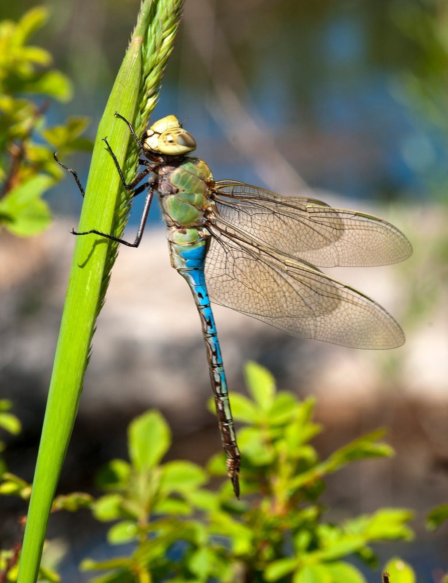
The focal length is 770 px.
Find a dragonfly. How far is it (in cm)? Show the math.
Pixel: (258, 255)
Edges: (104, 139), (398, 345)
Size in the image = √((398 - 104)² + (345 - 139)²) = 359 px
Real size ≈ 7.0 cm
Depth = focal length × real size / size in the image = 770 × 7.0 / 359 = 15.0 cm
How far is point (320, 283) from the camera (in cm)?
15.1
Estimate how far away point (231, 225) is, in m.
0.147
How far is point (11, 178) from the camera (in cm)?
12.9
